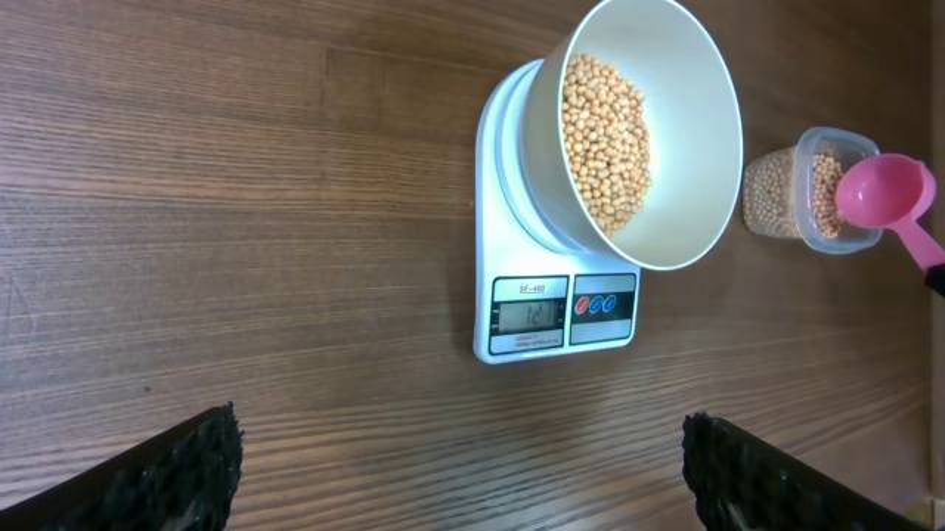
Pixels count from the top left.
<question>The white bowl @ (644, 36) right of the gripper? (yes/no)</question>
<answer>Yes</answer>
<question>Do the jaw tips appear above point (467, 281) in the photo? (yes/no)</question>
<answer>No.</answer>
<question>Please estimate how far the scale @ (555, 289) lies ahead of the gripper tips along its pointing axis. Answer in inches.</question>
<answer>The approach depth from the fingertips to the scale @ (555, 289) is about 9.3 in.</answer>
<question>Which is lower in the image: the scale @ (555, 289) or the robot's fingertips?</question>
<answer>The robot's fingertips are lower in the image.</answer>
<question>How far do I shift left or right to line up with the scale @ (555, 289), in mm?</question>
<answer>To line the gripper up with the scale @ (555, 289), it needs to move 60 mm to the right.</answer>
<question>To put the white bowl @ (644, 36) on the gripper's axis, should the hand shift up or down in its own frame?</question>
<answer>For pointing at the white bowl @ (644, 36), the required vertical shift in the gripper frame is up.</answer>
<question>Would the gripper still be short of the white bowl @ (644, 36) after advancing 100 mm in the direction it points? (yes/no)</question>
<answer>Yes</answer>
